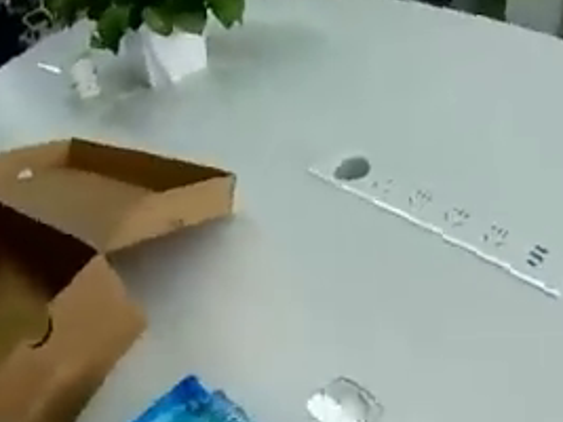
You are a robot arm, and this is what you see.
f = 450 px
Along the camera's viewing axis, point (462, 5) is 3368 millimetres out.
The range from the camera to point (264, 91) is 661 millimetres.
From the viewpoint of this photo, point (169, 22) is 628 millimetres away.
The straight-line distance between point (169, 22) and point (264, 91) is 187 millimetres.
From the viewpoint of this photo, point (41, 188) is 462 millimetres away.
